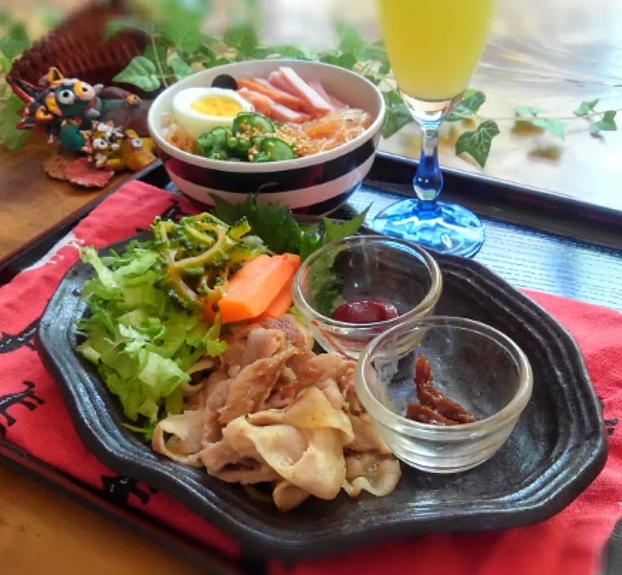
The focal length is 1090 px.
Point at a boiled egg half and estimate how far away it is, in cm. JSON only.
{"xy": [207, 109], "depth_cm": 69.0}
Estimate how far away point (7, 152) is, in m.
0.787
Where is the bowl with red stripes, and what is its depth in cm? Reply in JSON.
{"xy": [281, 175], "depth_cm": 62.3}
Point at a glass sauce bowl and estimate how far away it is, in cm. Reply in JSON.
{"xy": [454, 375], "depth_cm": 53.6}
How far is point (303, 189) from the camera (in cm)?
63.3
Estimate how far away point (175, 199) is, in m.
0.681
